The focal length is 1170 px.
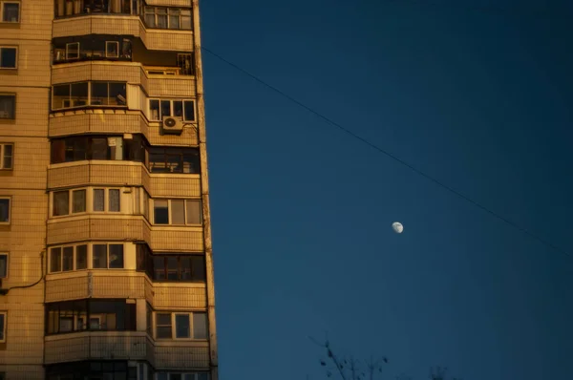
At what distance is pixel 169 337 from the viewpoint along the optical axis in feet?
170

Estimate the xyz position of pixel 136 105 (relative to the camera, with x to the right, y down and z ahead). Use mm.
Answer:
(-7036, -3954, 54500)

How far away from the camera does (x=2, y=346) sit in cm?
4969

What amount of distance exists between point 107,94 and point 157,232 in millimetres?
6961

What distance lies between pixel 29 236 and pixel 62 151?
14.2 ft

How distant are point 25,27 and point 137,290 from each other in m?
14.5

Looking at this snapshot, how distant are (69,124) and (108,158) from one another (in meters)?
2.46

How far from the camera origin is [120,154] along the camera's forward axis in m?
53.4

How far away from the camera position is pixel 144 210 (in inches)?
2084

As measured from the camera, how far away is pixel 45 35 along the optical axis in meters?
55.7

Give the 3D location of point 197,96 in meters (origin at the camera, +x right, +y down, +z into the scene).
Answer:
(-4.33, -4.51, 56.47)

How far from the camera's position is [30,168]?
53062 millimetres

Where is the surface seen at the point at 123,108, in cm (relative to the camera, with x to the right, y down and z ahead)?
(-755, -379, 5403)

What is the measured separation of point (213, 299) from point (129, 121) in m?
9.11

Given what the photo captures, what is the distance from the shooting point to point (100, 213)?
51812mm

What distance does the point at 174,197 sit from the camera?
54.2 m

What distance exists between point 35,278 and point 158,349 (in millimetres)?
6223

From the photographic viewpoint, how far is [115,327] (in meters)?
50.0
